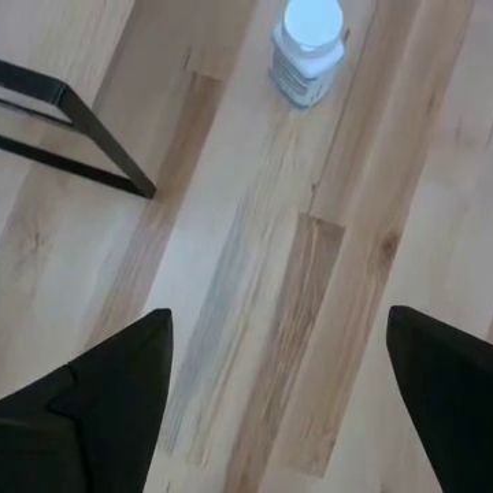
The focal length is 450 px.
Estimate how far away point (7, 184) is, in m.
0.366
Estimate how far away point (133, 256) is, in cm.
35.8
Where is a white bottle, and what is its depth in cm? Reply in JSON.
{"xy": [308, 45], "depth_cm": 28.8}
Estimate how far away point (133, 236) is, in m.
0.360
